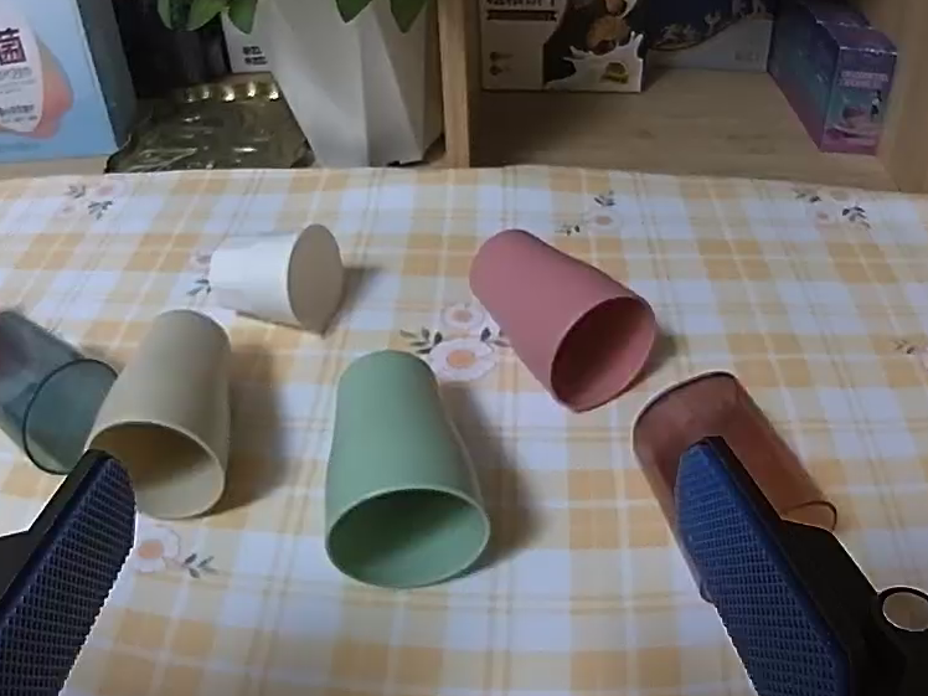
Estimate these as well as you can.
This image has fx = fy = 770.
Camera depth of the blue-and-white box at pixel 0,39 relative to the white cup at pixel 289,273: farther.
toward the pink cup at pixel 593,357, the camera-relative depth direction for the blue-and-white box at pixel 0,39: closer
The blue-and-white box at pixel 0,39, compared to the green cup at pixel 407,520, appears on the left side in the image.
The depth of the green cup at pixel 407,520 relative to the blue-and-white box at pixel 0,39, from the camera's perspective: closer.
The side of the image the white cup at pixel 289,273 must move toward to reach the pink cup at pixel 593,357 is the right.
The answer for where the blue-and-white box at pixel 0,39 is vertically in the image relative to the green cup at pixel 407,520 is up.
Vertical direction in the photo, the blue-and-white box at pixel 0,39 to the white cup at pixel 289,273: down.
